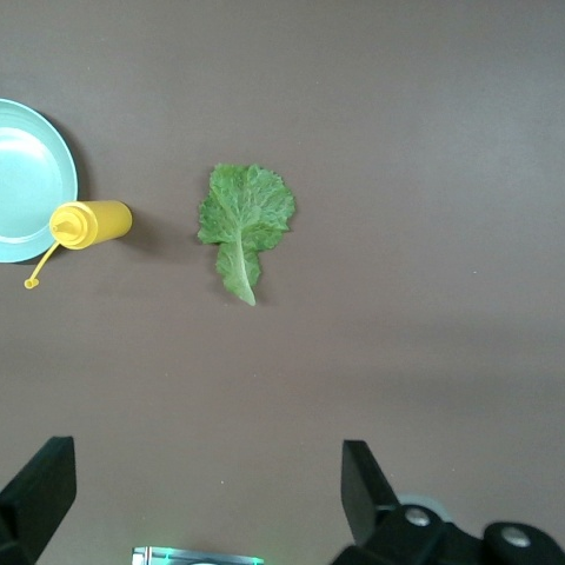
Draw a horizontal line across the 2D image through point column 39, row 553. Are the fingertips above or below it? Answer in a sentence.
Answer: In the 2D image, the fingertips are above point column 39, row 553.
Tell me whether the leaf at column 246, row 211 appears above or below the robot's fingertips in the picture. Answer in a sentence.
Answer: In the picture, the leaf at column 246, row 211 is above the robot's fingertips.
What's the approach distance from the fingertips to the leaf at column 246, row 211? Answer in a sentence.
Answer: For the fingertips to be even with the leaf at column 246, row 211, the arm must advance 41.3 cm.
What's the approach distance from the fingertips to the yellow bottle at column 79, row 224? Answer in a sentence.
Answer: For the fingertips to be even with the yellow bottle at column 79, row 224, the arm must advance 28.5 cm.
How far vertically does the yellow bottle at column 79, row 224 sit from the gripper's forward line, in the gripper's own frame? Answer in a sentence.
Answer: Viewed through the wrist-mounted camera, the yellow bottle at column 79, row 224 is displaced vertically from the gripper's boresight by 8.5 cm up.
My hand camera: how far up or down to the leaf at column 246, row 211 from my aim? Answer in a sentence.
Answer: To line the gripper up with the leaf at column 246, row 211 in its own frame, it must move 10.3 cm up.
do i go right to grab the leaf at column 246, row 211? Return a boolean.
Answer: true
